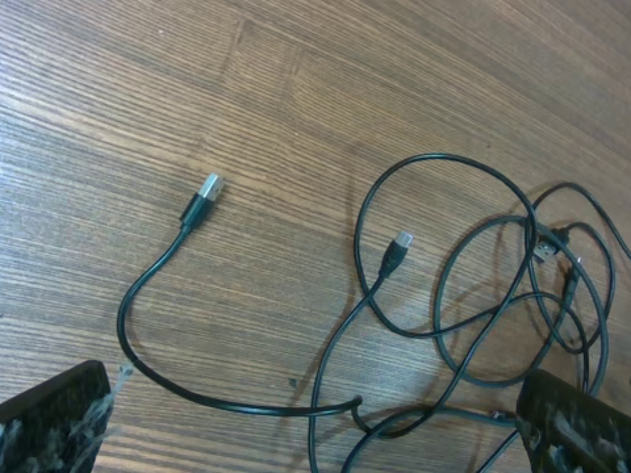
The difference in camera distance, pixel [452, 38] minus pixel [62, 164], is ten centimetres.
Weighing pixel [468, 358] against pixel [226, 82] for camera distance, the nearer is pixel [226, 82].
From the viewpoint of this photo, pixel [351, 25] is twenty-seven centimetres away.
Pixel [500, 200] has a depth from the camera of thirty-one centimetres.
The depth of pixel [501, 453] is twenty-nine centimetres.
